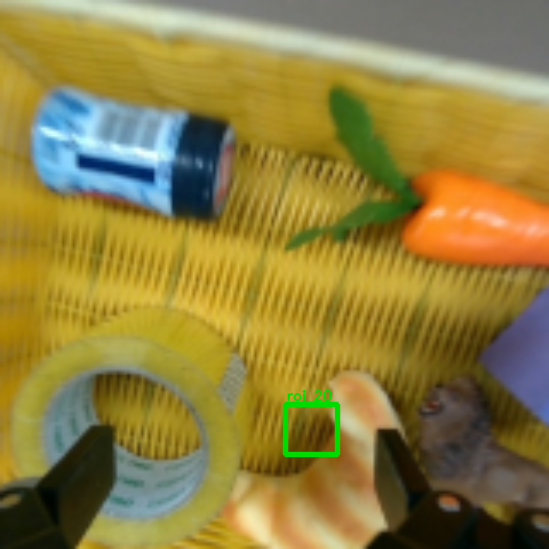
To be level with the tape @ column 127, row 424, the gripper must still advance 94 mm.
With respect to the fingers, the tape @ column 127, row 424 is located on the left.
